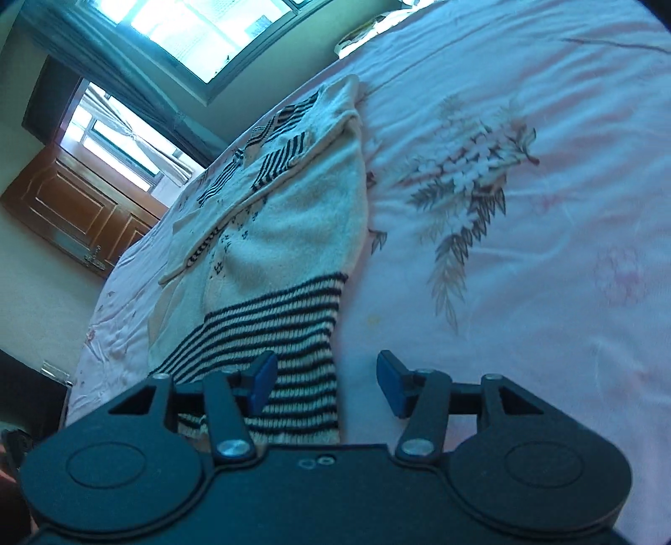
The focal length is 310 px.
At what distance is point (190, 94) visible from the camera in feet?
5.643

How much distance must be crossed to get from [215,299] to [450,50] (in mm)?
417

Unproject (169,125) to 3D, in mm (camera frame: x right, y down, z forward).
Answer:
(-1094, -1099, 1739)

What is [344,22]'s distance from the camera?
1423 mm

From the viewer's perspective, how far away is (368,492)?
4.6 cm

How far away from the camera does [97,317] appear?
2.532ft

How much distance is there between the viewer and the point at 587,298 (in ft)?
0.359

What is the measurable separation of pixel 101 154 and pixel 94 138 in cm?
28.2

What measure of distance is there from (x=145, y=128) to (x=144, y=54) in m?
2.184

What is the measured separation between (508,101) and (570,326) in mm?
196

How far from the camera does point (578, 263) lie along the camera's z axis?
119 mm

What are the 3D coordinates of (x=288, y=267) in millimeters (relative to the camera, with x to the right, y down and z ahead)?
(-34, -15, 266)

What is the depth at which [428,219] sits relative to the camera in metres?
0.201

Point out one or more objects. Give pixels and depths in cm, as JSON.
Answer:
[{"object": "door", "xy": [79, 214], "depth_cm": 186.1}]

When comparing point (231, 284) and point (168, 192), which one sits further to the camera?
point (168, 192)

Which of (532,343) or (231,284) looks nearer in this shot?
(532,343)

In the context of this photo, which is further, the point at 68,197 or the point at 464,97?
the point at 68,197

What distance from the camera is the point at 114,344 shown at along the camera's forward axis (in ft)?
1.966
